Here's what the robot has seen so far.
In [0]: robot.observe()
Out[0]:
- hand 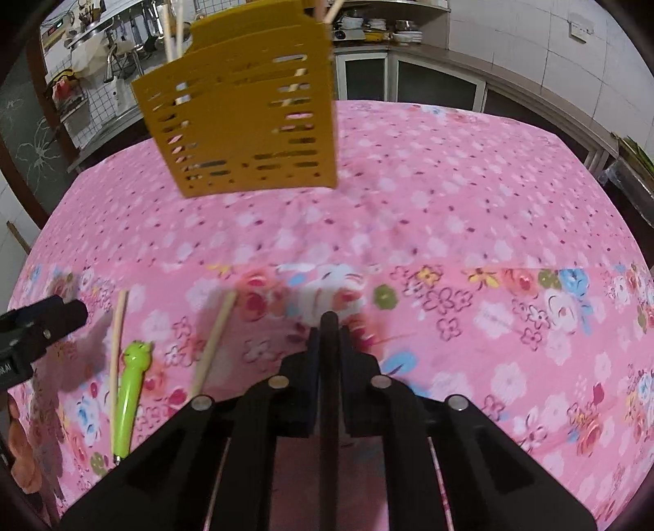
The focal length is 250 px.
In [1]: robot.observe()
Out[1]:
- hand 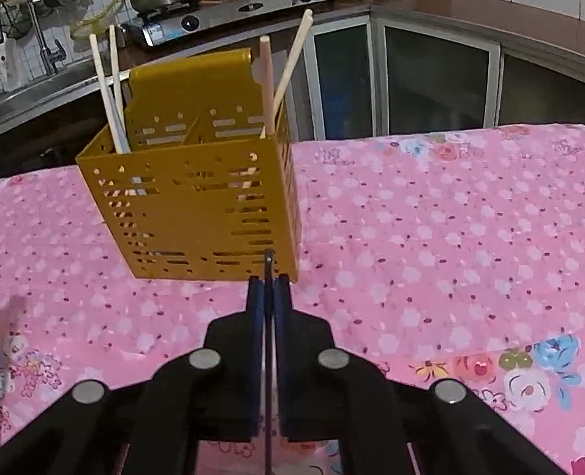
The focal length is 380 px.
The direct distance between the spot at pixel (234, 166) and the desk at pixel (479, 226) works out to 0.229 m.
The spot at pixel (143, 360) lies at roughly 0.258 m from the camera.
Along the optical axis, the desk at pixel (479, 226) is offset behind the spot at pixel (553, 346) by 0.099 m.
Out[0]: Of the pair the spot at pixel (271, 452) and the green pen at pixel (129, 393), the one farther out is the green pen at pixel (129, 393).
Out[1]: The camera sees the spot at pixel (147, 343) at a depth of 0.269 m.
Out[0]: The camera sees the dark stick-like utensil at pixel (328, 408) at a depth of 0.102 m.
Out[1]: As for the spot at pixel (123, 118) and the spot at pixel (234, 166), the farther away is the spot at pixel (123, 118).
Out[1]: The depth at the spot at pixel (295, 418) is 0.071 m.
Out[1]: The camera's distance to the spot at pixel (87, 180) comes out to 0.252 m.
